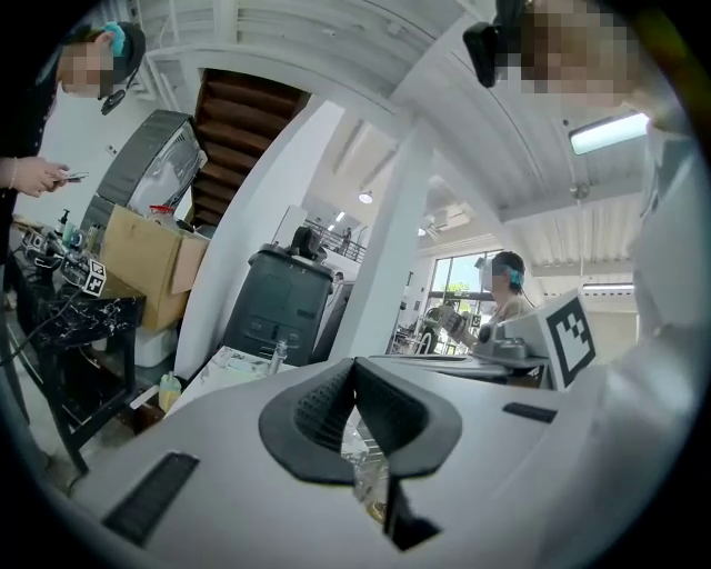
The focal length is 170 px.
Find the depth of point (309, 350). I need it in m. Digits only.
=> 1.003
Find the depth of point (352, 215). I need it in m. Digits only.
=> 5.932
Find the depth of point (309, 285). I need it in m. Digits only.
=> 1.017
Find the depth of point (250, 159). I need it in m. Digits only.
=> 1.552
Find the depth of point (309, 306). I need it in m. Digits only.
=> 1.015
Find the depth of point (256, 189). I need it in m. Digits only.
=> 0.815
